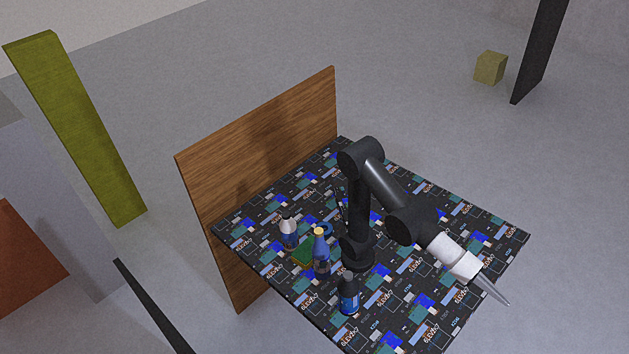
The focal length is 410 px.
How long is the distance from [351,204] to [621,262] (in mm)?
1858

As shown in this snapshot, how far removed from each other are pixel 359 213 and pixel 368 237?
154 millimetres

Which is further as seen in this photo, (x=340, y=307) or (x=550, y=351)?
(x=550, y=351)

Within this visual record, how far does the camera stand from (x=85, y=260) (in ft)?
6.741

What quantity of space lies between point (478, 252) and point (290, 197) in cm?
74.8

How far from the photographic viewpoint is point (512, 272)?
2.197 meters

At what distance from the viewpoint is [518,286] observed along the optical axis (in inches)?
84.04

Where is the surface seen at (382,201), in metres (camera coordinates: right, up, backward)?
(0.173, -0.061, -1.035)

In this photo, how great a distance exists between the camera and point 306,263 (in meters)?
1.415

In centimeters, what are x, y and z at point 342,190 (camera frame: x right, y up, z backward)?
(11.5, -5.5, -165.2)

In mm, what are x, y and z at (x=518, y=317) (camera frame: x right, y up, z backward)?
(1005, -690, -2014)

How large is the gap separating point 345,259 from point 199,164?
2.040ft

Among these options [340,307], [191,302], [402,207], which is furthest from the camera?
[191,302]

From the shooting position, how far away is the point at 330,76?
178.5 centimetres

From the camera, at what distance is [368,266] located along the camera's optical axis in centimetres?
140.5

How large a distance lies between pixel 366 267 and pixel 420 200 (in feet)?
1.565

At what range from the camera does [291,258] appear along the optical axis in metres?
1.456

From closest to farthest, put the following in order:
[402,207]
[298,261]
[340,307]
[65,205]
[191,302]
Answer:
1. [402,207]
2. [340,307]
3. [298,261]
4. [65,205]
5. [191,302]

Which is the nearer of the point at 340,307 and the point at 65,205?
the point at 340,307

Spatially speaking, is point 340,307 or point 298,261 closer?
point 340,307

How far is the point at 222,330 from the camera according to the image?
81.53 inches

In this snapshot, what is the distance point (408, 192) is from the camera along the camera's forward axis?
66.08 inches

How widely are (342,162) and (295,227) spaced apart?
421 mm
